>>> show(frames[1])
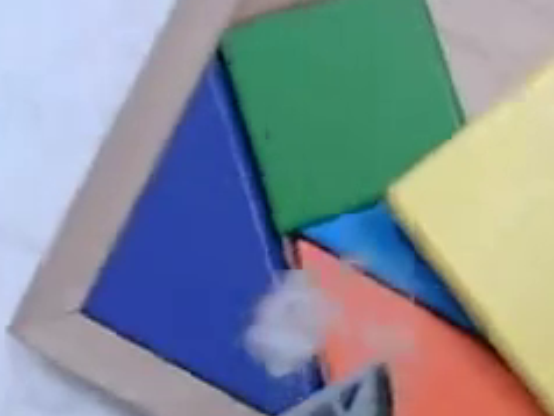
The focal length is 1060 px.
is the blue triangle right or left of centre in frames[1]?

left

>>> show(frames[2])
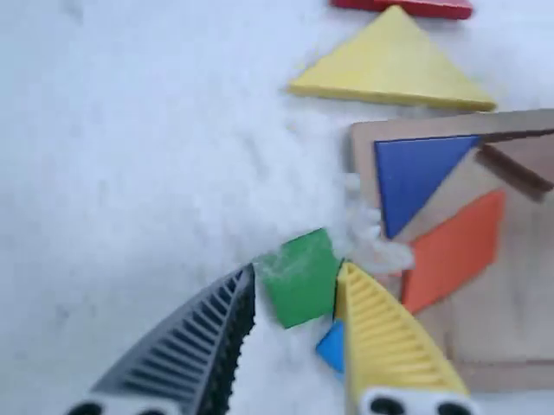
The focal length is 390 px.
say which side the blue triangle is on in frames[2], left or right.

right

